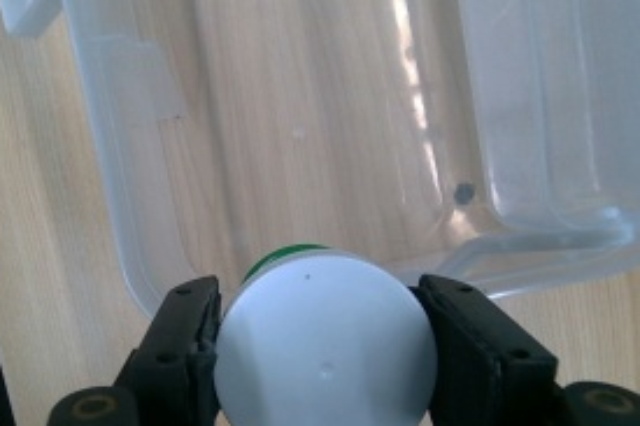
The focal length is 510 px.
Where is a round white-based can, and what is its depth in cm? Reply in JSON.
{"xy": [320, 361], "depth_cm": 8.4}
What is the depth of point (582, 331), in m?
0.274
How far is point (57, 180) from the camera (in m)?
0.247
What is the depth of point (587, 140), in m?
0.265
